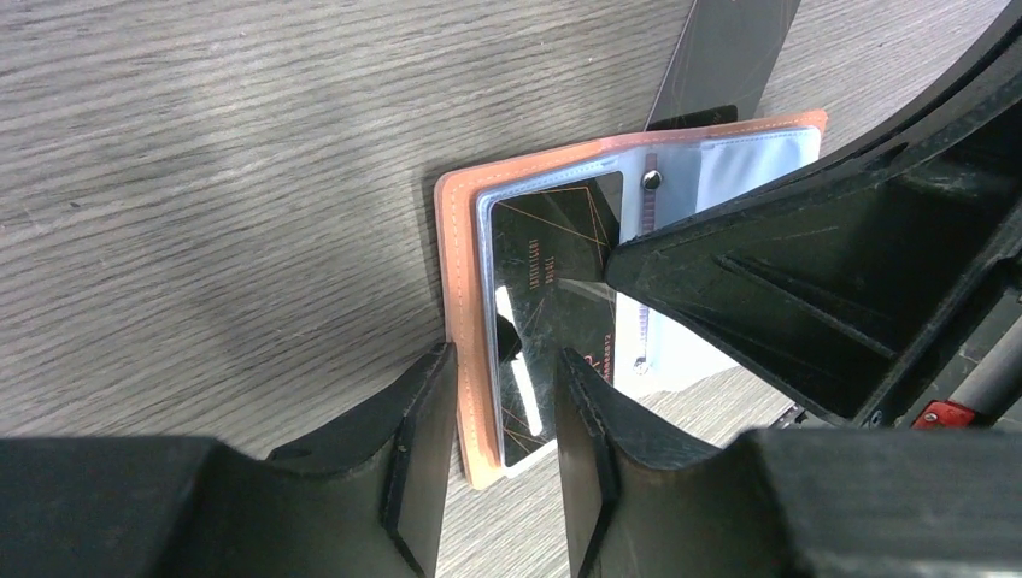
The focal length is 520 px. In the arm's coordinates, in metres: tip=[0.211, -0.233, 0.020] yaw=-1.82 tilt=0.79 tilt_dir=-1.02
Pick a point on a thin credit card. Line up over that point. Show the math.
Thin credit card: at (554, 225)
Spot straight below the gripper: (487, 346)
Offset right in the image ≈ 0.021 m
Offset up in the image ≈ 0.034 m
Image right, in the arm's axes = (cos(yaw), sin(yaw)) = (cos(-1.82), sin(-1.82)) = (-0.247, -0.969)
Image up, in the arm's axes = (-sin(yaw), cos(yaw)) = (0.969, -0.247)
Move = offset right × image right + offset up × image up = 0.021 × (-0.247, -0.969) + 0.034 × (0.969, -0.247) = (0.028, -0.029) m
Goal = tip + move = (0.211, -0.233) + (0.028, -0.029) = (0.239, -0.262) m
Length of the move = √(0.028² + (-0.029)²) = 0.040 m
Lined up before the move (within 0.02 m)? 0.040 ≥ 0.02, so no
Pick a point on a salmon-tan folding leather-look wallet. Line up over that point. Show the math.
Salmon-tan folding leather-look wallet: at (715, 161)
Spot straight below the gripper: (487, 346)
Offset right in the image ≈ 0.078 m
Offset up in the image ≈ 0.051 m
Image right, in the arm's axes = (cos(yaw), sin(yaw)) = (cos(-1.82), sin(-1.82)) = (-0.247, -0.969)
Image up, in the arm's axes = (-sin(yaw), cos(yaw)) = (0.969, -0.247)
Move = offset right × image right + offset up × image up = 0.078 × (-0.247, -0.969) + 0.051 × (0.969, -0.247) = (0.030, -0.088) m
Goal = tip + move = (0.211, -0.233) + (0.030, -0.088) = (0.241, -0.321) m
Length of the move = √(0.030² + (-0.088)²) = 0.093 m
Lined up before the move (within 0.02 m)? 0.093 ≥ 0.02, so no
